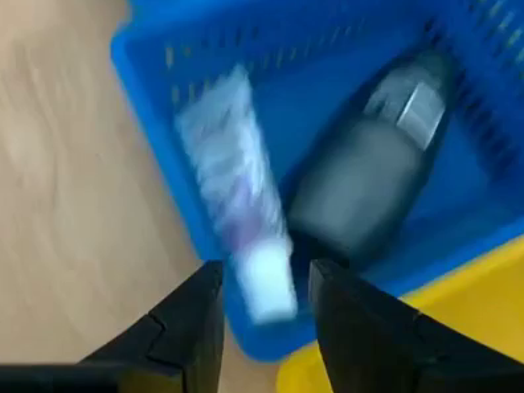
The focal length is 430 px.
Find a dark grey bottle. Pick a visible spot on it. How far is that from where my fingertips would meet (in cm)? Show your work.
Where the fingertips would meet: at (267, 277), depth: about 10.9 cm
Dark grey bottle: at (368, 167), depth: about 15.1 cm
Ahead = object depth - fingertip depth = 15.1 - 10.9 = 4.2 cm
Right of the fingertips: about 4.0 cm
Down from the fingertips: about -3.1 cm
Straight-line distance = sqrt(ahead^2 + right^2 + down^2) = sqrt(4.2^2 + 4.0^2 + (-3.1)^2) = 6.6 cm
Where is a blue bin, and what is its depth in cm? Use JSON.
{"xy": [315, 23], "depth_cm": 17.5}
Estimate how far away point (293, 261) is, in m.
0.158
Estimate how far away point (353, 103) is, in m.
0.178
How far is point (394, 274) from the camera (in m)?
0.137
